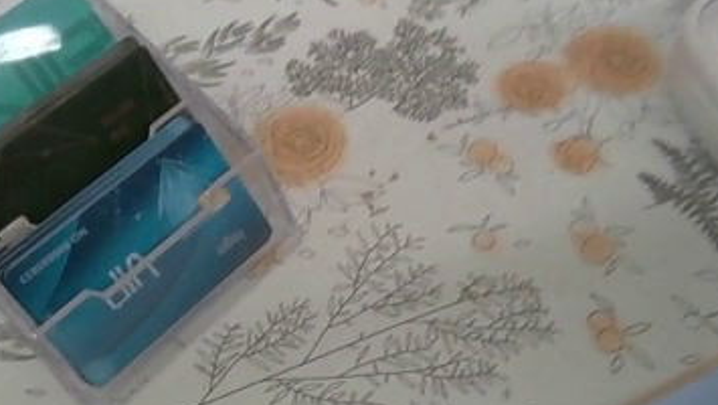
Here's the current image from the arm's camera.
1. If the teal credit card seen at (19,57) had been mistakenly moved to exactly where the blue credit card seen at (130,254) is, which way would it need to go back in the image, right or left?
left
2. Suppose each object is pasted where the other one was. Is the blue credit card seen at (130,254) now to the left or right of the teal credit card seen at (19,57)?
left
